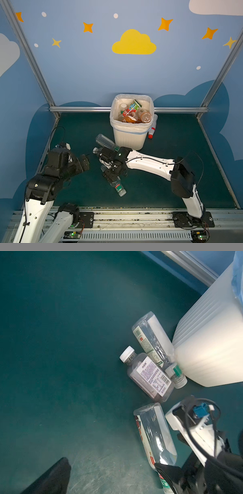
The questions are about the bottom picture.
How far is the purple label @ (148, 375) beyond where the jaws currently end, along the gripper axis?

24.6 centimeters.

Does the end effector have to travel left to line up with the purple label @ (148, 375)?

No.

